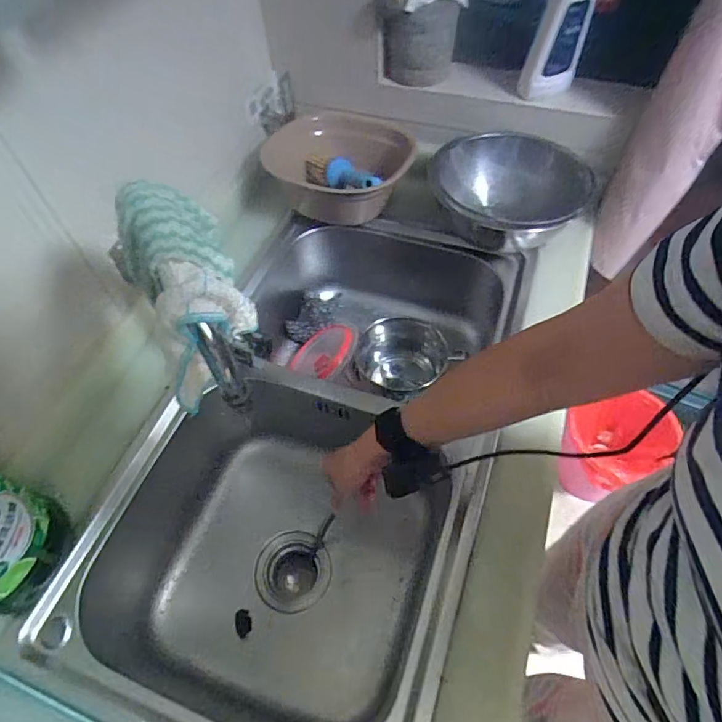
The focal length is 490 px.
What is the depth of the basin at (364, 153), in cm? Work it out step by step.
Opposite edges: (259, 159), (415, 159)
Real size ≈ 25.7 cm
Apparent size = 415 - 259 = 156 px
Distance = focal length * real size / apparent size = 490 * 25.7 / 156 = 80.7 cm
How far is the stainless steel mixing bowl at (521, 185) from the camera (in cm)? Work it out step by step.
Opposite edges: (432, 189), (595, 189)
Real size ≈ 24.8 cm
Apparent size = 595 - 432 = 163 px
Distance = focal length * real size / apparent size = 490 * 24.8 / 163 = 74.6 cm
